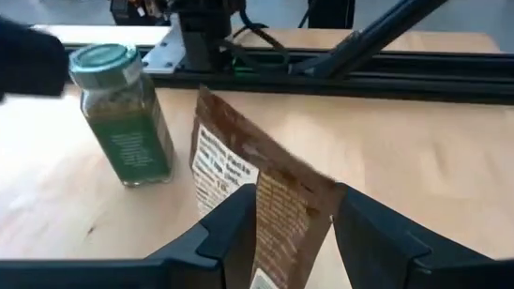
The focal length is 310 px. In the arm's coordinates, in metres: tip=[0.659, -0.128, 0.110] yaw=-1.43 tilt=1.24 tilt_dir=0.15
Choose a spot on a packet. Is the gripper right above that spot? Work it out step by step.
Packet: at (237, 158)
Where the gripper would land: (290, 200)
Gap right in the picture ≈ -0.019 m
Gap up in the picture ≈ 0.017 m
Picture right, in the arm's axes = (cos(yaw), sin(yaw)) = (cos(-1.43), sin(-1.43)) = (0.140, -0.990)
Picture up, in the arm's axes = (-sin(yaw), cos(yaw)) = (0.990, 0.140)
Move = gap right × picture right + gap up × picture up = -0.019 × (0.140, -0.990) + 0.017 × (0.990, 0.140) = (0.014, 0.021) m
Goal = tip + move = (0.659, -0.128) + (0.014, 0.021) = (0.673, -0.107) m
Length of the move = √(0.014² + 0.021²) = 0.025 m
Lined up (within 0.02 m)? 0.025 ≥ 0.02, so no
